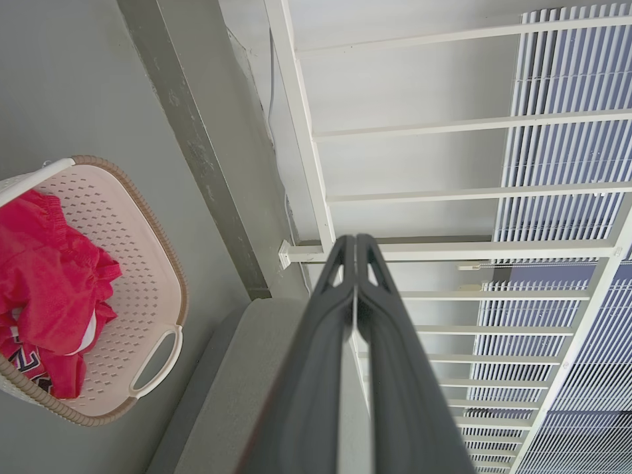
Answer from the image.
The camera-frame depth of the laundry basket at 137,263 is 51 cm.
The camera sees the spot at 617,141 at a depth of 69 cm.
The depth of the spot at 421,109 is 94 cm.
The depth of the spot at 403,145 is 101 cm.
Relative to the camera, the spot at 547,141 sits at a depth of 73 cm.
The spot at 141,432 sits 60 cm from the camera.
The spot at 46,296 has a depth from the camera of 36 cm.
